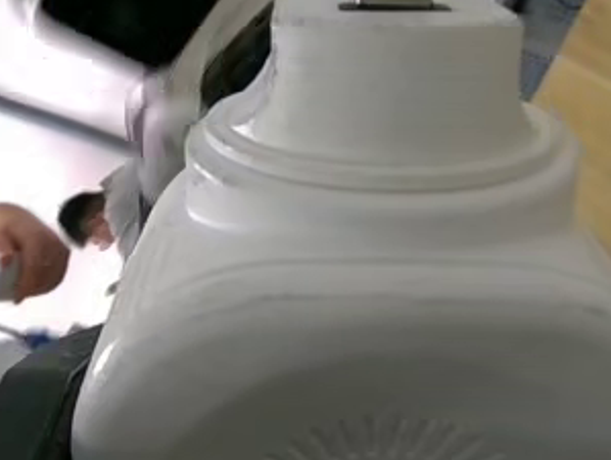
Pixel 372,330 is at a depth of 2.4 in.
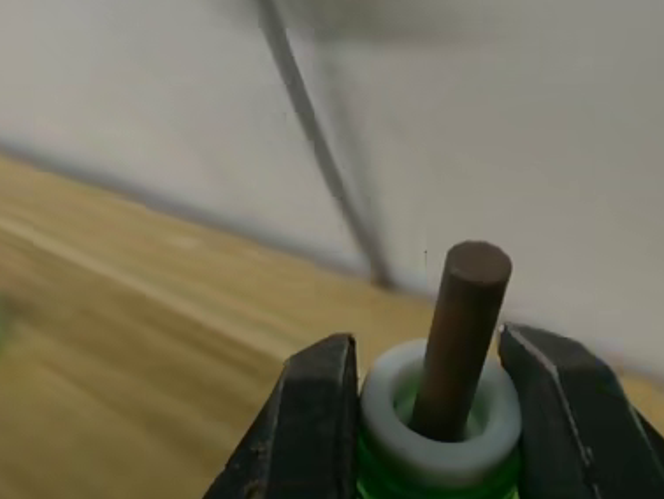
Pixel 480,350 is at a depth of 2.9 in.
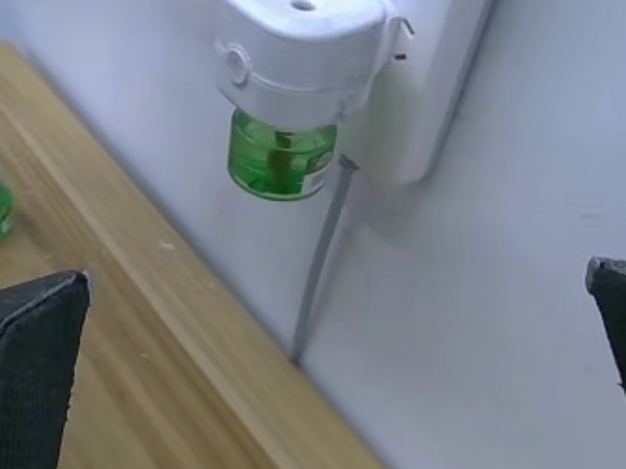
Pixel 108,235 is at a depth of 21.5 in.
